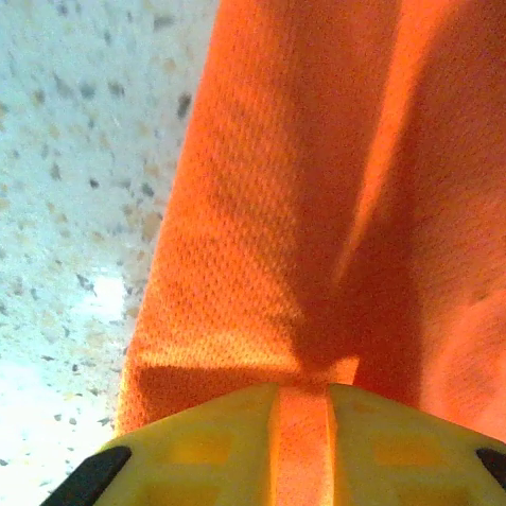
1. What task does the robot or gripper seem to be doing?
Possibly handling or folding cloth.
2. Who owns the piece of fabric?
Can't tell from the photo.
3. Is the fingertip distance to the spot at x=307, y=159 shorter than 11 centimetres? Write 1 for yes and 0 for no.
1
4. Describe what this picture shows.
A yellow gripper is over a creased piece of orange textured fabric lying on a pale, speckled surface.
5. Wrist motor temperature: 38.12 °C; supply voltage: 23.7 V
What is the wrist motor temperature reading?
The wrist motor temperature is 38.12 °C.
